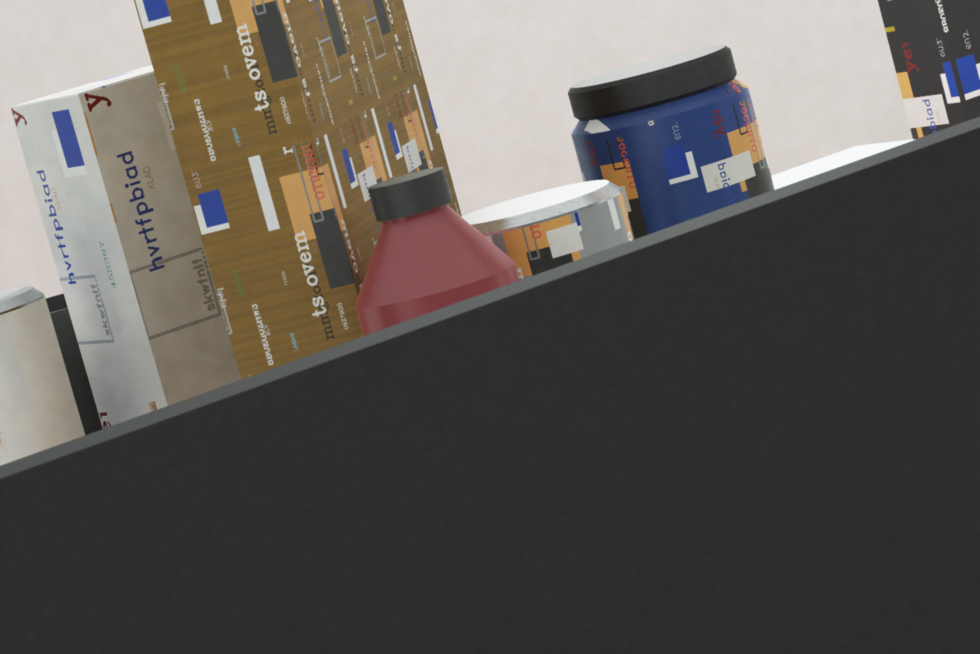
**Determine whether the surface at column 774, row 19 is positioned at a distance of less than 20 ft from the camera.**
yes

**Relative to the camera, is the surface at column 163, row 116 nearer than the surface at column 653, row 495?**
no

**Based on this photo, what's the distance between the surface at column 810, row 211 and the surface at column 658, row 129?**
1.8 ft

**Estimate the camera's range to the surface at column 323, row 97.**
4.5 ft

